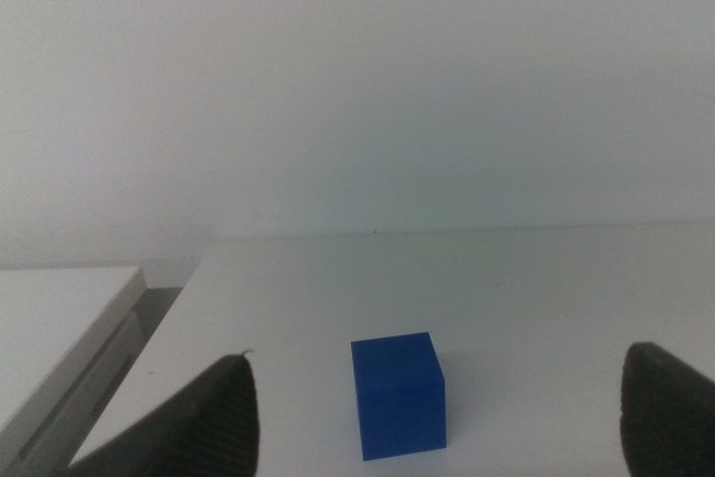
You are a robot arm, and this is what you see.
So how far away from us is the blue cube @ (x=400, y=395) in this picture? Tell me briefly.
In this image, the depth of the blue cube @ (x=400, y=395) is roughly 32.8 centimetres.

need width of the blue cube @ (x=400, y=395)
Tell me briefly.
Side to side, the width of the blue cube @ (x=400, y=395) is about 4.7 centimetres.

